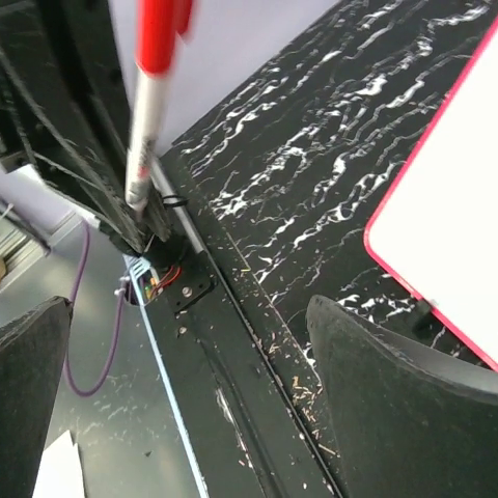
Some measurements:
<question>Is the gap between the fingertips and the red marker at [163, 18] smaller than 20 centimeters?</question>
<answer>Yep.</answer>
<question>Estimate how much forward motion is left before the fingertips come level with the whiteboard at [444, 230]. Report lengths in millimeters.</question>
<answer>About 166 millimeters.</answer>
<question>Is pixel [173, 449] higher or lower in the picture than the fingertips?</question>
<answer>Lower.</answer>
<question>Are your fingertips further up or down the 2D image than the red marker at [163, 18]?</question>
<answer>Down.</answer>
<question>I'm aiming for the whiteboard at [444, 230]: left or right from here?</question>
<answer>Right.</answer>
